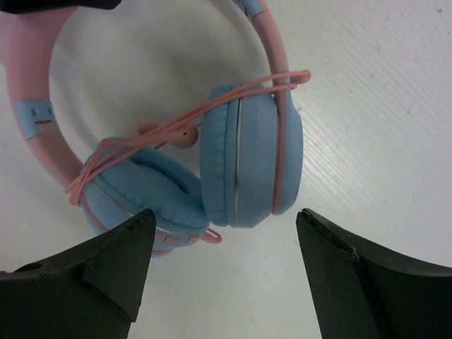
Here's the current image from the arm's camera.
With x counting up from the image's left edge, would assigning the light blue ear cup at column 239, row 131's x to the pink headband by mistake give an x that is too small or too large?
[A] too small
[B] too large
B
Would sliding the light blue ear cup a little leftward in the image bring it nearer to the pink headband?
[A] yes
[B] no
A
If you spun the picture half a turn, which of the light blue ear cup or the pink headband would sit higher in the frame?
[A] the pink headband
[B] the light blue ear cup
B
